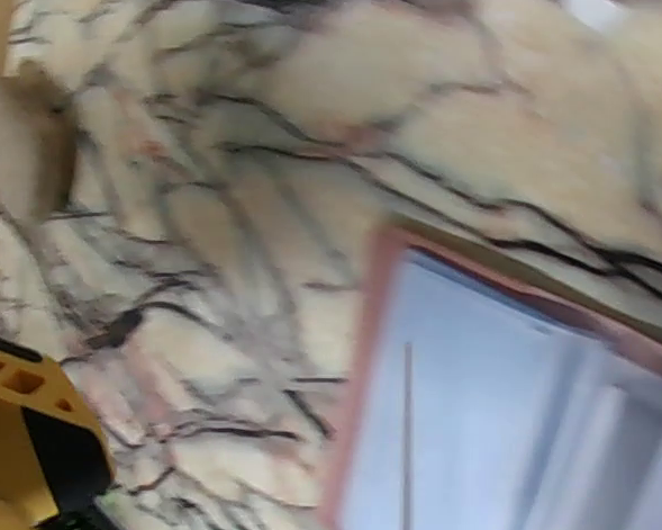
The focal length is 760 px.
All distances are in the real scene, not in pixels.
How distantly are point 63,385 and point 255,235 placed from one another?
0.114m

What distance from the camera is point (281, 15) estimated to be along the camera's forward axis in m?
0.262

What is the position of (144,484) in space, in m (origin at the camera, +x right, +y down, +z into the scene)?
(-0.095, 0.107, 0.359)

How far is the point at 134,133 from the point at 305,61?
132 mm

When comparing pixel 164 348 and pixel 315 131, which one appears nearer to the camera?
pixel 315 131

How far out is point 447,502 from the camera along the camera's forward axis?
197 millimetres

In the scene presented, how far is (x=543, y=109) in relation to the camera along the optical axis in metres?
0.181

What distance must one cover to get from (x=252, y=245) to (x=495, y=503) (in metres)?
0.136

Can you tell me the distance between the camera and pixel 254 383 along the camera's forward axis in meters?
0.279

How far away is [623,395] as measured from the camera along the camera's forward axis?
0.155m

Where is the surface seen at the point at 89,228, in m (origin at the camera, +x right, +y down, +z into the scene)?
(-0.133, -0.021, 0.399)

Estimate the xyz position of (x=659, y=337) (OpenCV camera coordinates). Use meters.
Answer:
(0.074, 0.015, 0.159)

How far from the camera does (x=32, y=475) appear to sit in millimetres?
167

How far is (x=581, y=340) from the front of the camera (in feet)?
0.538

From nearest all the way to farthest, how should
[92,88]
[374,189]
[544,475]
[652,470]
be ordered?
[652,470] < [544,475] < [374,189] < [92,88]

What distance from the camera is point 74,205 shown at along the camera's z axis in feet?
1.362

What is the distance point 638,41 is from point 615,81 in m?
0.012

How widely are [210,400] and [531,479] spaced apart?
16.3 cm

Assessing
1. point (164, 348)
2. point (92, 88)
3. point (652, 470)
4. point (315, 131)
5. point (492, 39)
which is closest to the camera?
point (652, 470)

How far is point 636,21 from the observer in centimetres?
15.9

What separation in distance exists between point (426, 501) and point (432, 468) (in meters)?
0.011

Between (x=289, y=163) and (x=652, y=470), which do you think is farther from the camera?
(x=289, y=163)

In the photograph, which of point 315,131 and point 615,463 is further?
point 315,131
